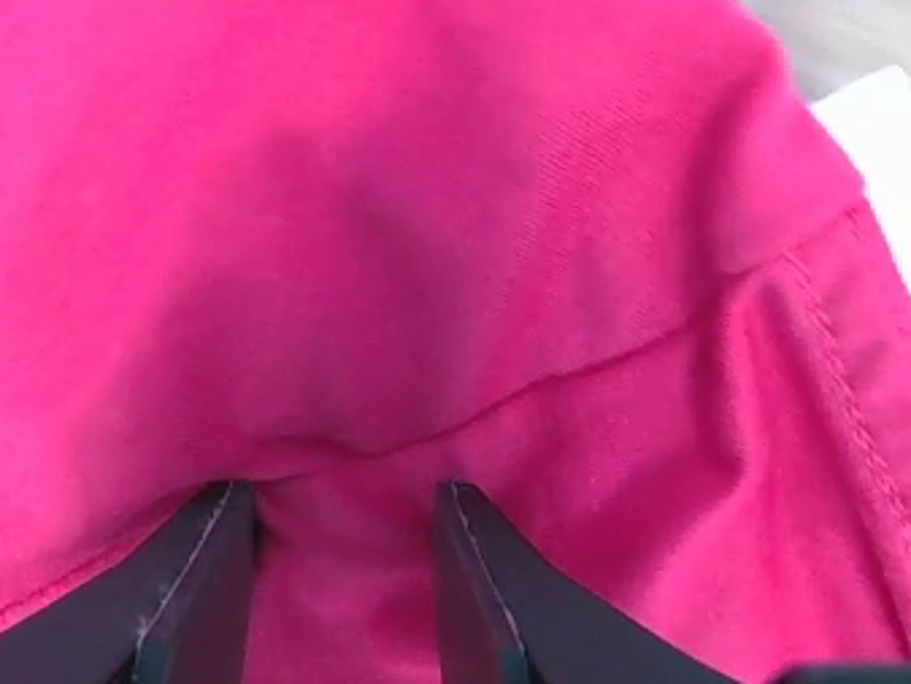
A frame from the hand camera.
Q1. With sorted(objs, key=lambda o: o.x), would the small white tag at (871, 114) appear after or before a detection at the image's centre column?
A1. after

Q2. Would pulling the small white tag at (871, 114) to the right bring it closer to the centre of the photo?
A2. no

